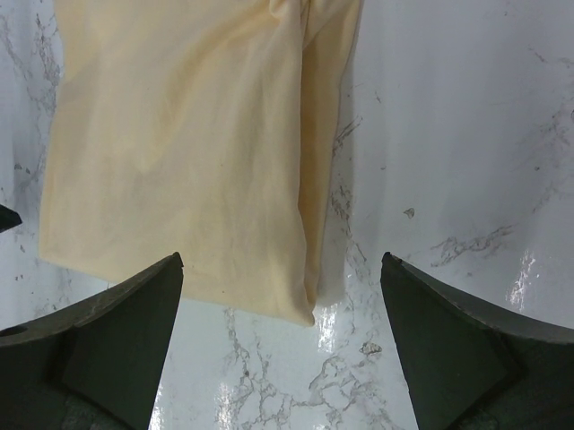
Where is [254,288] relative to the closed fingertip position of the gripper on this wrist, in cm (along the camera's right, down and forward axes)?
(-1.5, 1.8, 4.1)

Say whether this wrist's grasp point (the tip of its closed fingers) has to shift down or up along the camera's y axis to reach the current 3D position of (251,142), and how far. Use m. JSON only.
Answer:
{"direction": "up", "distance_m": 0.057}

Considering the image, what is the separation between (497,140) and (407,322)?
0.333 ft

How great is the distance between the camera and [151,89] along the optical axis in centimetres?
22.6

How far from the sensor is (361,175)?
7.68 inches

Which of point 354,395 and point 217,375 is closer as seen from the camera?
point 354,395

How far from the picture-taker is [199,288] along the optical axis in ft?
0.679

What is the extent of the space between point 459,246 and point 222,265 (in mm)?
123

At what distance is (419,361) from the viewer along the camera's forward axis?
109 mm

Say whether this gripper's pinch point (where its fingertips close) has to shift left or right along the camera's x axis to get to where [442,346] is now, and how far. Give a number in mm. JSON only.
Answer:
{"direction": "right", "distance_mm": 44}

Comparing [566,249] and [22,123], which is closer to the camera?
[566,249]

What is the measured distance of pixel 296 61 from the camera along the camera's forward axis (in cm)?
16.9

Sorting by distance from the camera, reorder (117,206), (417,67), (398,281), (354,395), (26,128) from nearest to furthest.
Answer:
(398,281), (417,67), (354,395), (117,206), (26,128)

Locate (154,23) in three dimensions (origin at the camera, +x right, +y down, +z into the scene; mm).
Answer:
(-87, -128, 231)

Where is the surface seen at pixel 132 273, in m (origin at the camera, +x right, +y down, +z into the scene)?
(-0.100, 0.038, 0.228)

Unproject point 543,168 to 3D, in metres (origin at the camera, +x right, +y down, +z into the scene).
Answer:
(0.115, -0.021, 0.154)

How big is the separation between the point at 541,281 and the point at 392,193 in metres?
0.079

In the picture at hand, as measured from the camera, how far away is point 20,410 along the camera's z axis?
0.061 meters

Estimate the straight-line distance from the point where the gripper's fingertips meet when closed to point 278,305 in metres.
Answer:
0.047

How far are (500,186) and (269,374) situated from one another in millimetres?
182

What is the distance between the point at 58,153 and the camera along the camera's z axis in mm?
279

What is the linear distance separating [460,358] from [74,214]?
27.5 centimetres

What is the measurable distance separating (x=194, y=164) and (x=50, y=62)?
0.250 m

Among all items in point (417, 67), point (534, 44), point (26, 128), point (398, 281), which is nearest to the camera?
point (398, 281)

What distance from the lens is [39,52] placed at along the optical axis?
342mm

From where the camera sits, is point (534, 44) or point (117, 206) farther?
point (117, 206)

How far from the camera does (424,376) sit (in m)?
0.104
